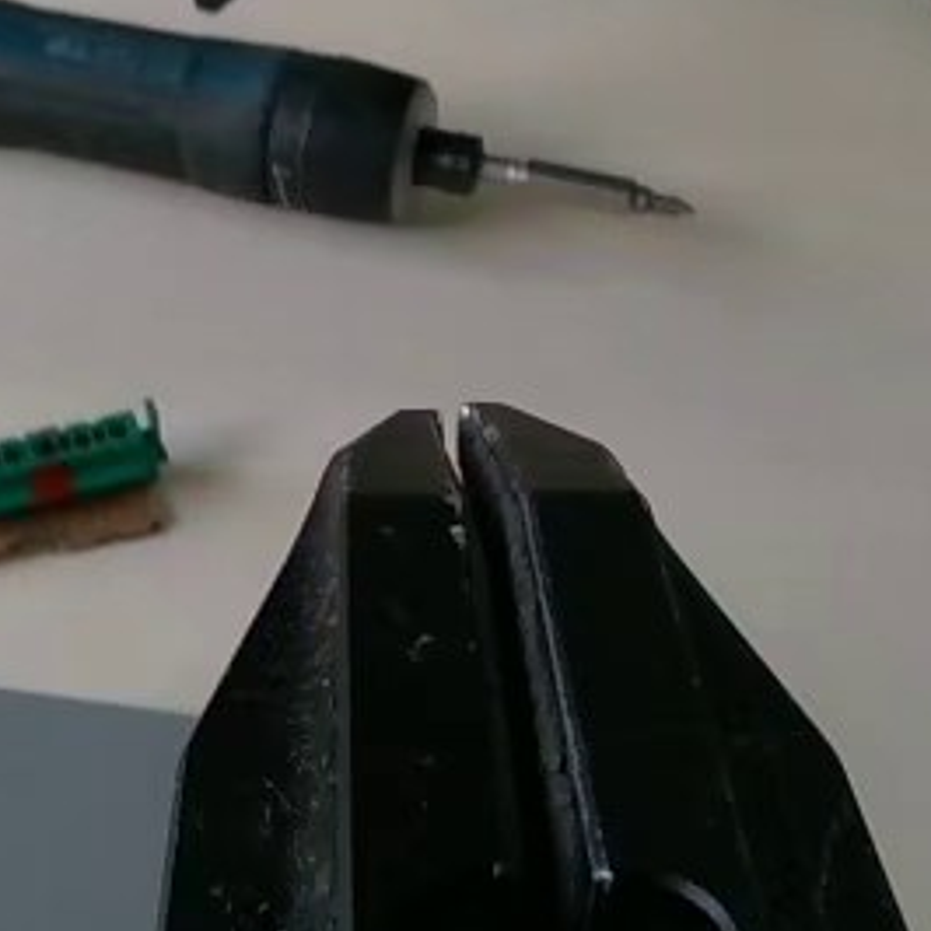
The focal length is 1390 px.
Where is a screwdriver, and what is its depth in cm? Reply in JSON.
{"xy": [288, 127], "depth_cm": 32.8}
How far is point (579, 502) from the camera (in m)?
0.075
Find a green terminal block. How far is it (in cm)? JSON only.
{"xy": [54, 467], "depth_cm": 26.6}
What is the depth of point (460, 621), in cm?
6.9
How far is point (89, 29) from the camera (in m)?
0.350
